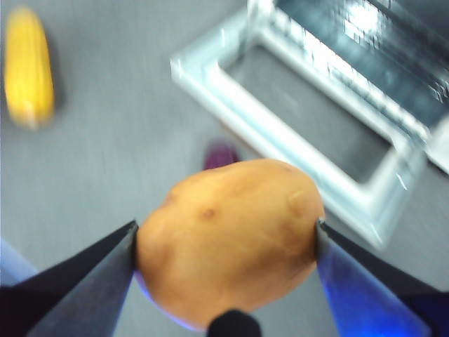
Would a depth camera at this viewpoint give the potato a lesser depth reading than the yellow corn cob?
yes
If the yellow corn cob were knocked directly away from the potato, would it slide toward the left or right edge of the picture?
left
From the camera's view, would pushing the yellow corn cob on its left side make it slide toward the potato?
yes
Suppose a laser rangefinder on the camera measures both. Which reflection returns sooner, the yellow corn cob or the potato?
the potato
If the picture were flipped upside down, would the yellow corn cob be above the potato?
no
